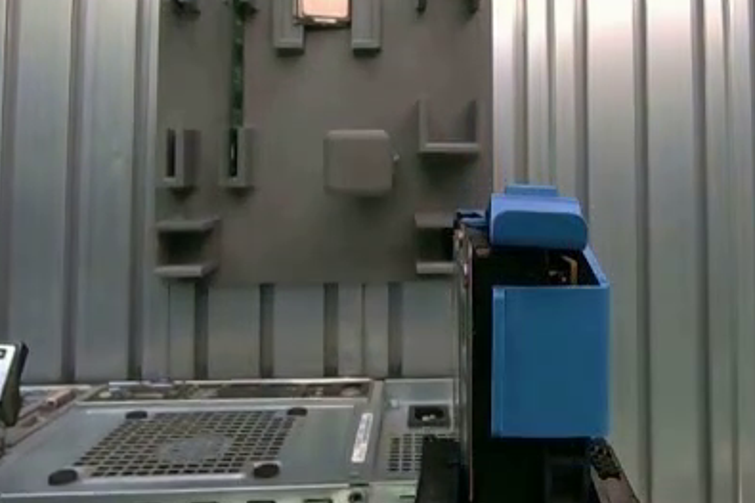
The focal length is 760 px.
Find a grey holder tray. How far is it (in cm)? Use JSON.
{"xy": [325, 60], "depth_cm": 46.9}
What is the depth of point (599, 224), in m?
0.484
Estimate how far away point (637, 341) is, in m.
0.481
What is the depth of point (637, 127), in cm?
49.2
